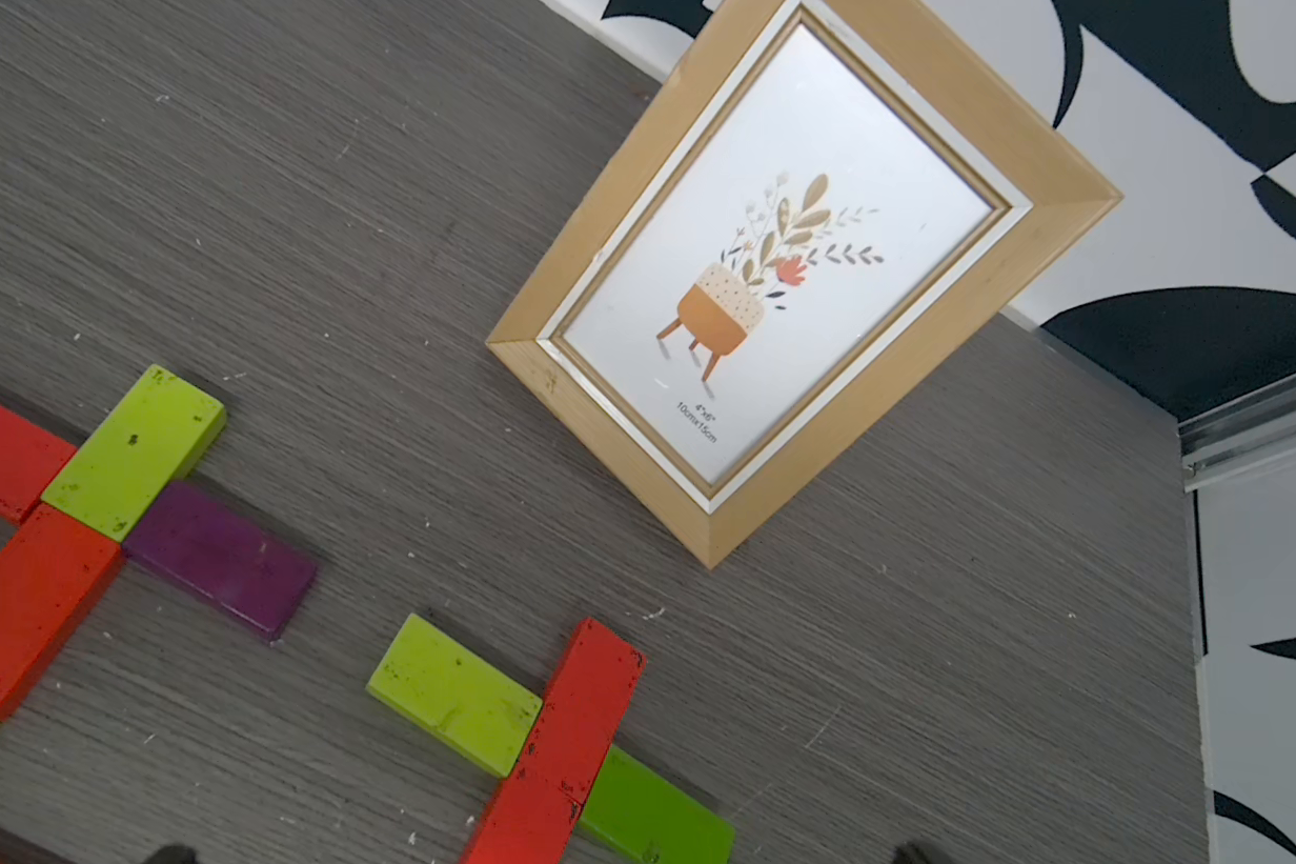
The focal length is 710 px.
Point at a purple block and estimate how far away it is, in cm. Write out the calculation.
Pixel: (191, 541)
Edges: (146, 513), (297, 604)
Size in pixels = √((297 − 146)² + (604 − 513)²) = 176 px
Physical size ≈ 6.0 cm
Depth = focal length × physical size / size in pixels = 710 × 6.0 / 176 = 24.2 cm
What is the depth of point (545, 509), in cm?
31.4
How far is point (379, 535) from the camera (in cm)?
28.5
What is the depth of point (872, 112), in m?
0.248
